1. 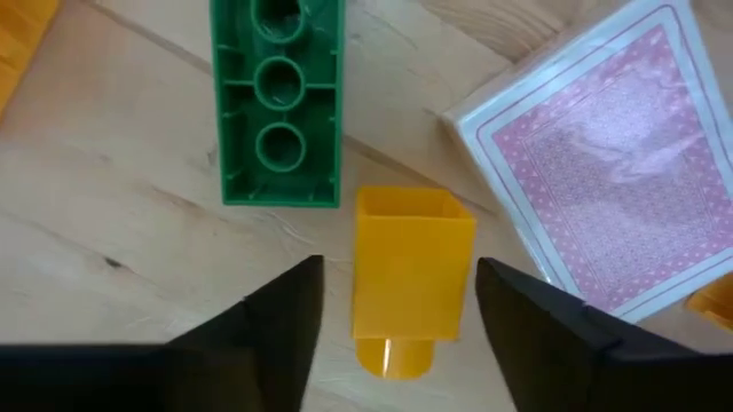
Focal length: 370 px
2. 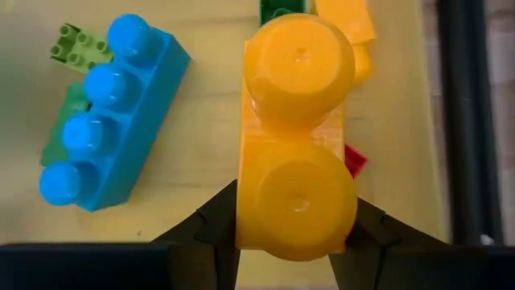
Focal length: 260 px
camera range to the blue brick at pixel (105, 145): 6 in
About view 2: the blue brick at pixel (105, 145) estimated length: 5 in
